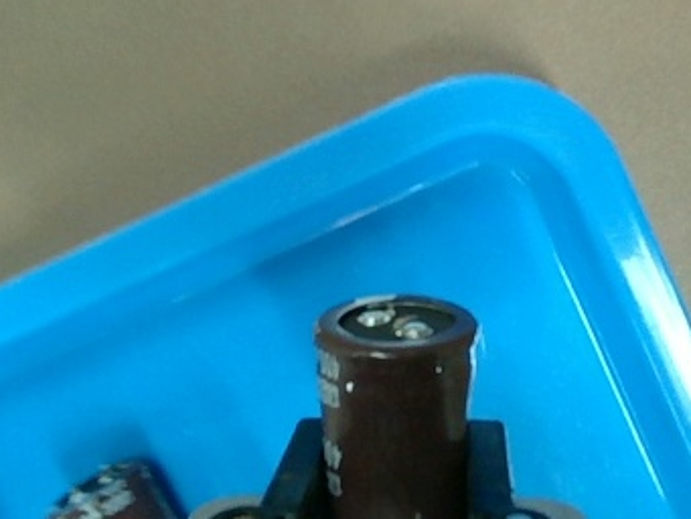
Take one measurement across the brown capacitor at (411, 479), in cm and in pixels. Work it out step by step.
Real size: about 2.4 cm
Edges: (327, 479), (465, 479)
Apparent size = 465 - 327 = 138 px
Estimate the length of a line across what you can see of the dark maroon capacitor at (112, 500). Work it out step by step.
Real size: about 3.1 cm
Edges: (70, 492), (177, 513)
Apparent size = sqrt((177 - 70)^2 + (513 - 492)^2) = 109 px
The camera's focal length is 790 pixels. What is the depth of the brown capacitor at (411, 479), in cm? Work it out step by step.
Distance = focal length * real size / apparent size = 790 * 2.4 / 138 = 13.7 cm
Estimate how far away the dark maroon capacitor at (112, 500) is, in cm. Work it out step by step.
Distance = focal length * real size / apparent size = 790 * 3.1 / 109 = 22.5 cm
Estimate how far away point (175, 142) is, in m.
0.231
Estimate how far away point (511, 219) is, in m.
0.224
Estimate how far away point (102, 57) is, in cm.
23.0
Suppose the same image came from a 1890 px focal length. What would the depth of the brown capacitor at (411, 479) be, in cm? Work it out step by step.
Distance = focal length * real size / apparent size = 1890 * 2.4 / 138 = 32.9 cm
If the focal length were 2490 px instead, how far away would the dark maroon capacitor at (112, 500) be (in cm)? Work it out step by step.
Distance = focal length * real size / apparent size = 2490 * 3.1 / 109 = 70.8 cm
